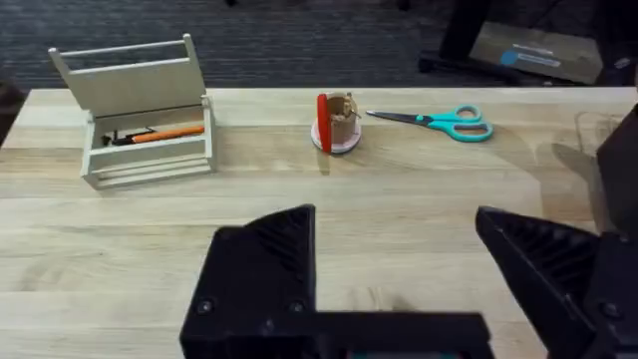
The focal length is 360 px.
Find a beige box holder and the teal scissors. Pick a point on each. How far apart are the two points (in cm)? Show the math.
Beige box holder: pixel (141, 95), depth ≈ 55.3 cm
Teal scissors: pixel (449, 123), depth ≈ 60.7 cm
Difference in the image plane ≈ 49.0 cm
Depth difference = 60.7 - 55.3 = 5.4 cm
Straight-line distance = √(difference in the image plane² + depth difference²) = √(49.0² + 5.4²) = 49.3 cm
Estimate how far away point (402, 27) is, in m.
2.126
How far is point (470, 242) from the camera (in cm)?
51.0
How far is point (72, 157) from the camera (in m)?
0.581
